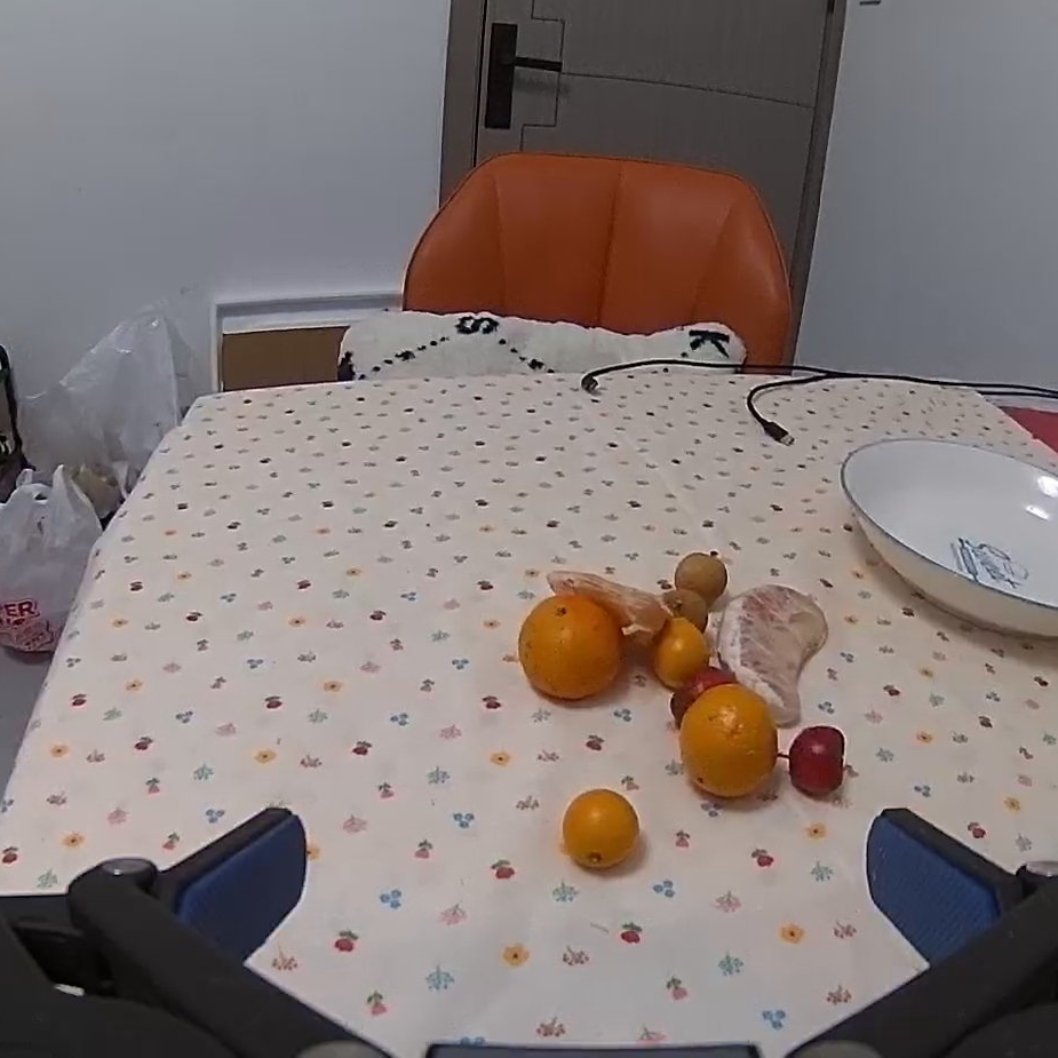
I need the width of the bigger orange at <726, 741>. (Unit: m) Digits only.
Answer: 0.034
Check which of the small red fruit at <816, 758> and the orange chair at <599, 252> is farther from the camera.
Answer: orange chair
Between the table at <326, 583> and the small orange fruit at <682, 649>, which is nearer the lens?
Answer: small orange fruit
